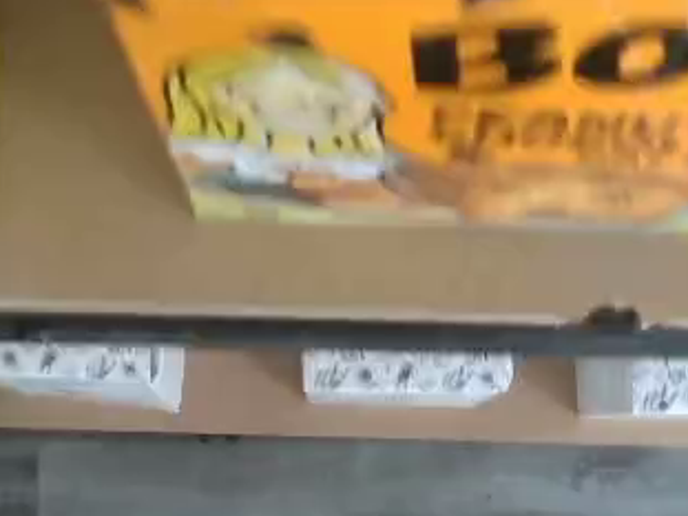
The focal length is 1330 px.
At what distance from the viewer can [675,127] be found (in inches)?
9.01

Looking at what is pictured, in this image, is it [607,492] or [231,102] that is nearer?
[231,102]

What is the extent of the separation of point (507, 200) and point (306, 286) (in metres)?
0.06

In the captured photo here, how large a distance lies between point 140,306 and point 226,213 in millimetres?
31

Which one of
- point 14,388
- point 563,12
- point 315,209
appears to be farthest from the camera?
point 14,388

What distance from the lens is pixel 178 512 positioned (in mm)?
1002

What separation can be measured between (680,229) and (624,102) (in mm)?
101

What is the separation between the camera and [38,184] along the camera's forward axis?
0.32m

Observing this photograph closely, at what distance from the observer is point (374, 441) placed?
1014 mm

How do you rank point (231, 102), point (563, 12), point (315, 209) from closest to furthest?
point (563, 12)
point (231, 102)
point (315, 209)

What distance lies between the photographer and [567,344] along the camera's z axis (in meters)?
0.35

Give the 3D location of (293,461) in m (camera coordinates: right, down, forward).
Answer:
(-0.039, 0.155, 1.010)

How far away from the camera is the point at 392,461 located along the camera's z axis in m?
1.01

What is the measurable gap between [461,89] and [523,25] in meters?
0.03

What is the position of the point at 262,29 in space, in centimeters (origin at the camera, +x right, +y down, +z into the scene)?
(-1.1, -3.1, 18.5)

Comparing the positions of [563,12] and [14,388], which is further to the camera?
[14,388]

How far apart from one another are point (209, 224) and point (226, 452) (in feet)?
2.35

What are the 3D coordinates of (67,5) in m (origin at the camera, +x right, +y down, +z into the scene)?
(-0.066, -0.060, 0.324)

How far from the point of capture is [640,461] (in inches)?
39.85

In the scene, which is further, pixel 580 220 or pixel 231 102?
pixel 580 220

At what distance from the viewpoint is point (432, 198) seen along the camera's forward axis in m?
0.28

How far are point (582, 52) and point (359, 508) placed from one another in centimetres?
84.2

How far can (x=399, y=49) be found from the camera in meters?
0.19
